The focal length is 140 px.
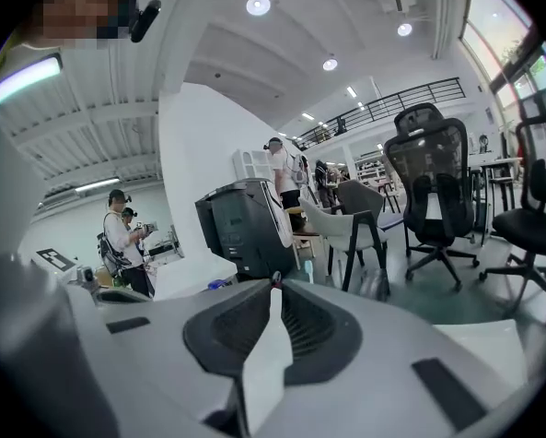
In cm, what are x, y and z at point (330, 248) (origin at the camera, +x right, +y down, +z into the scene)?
(51.5, 26.9, 119.6)

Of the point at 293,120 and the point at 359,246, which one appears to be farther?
the point at 293,120

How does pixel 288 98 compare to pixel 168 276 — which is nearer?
pixel 168 276

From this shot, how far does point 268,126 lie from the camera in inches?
133.49

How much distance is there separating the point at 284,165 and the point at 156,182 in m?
3.828

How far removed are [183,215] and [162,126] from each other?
3.274 feet

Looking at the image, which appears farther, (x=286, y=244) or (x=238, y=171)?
(x=238, y=171)

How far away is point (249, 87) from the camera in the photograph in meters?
4.232

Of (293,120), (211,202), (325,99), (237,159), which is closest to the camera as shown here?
(211,202)

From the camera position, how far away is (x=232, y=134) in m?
2.594

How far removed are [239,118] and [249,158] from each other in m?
1.192

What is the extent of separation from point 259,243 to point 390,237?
5.653 feet

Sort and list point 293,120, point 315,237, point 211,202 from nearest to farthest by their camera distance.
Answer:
1. point 315,237
2. point 211,202
3. point 293,120

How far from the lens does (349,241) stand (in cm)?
75.0

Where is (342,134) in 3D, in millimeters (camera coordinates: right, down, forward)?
(2750, -3320, 4593)

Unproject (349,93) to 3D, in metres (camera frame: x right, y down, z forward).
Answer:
(3.056, -5.000, 3.946)

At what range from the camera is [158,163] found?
2662mm

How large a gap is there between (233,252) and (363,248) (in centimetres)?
110.2

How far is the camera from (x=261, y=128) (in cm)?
318.3

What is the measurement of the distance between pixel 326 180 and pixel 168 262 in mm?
3400

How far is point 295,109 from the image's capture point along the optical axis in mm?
5338

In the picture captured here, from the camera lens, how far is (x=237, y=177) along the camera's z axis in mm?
2617

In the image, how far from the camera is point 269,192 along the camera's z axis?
1421 millimetres
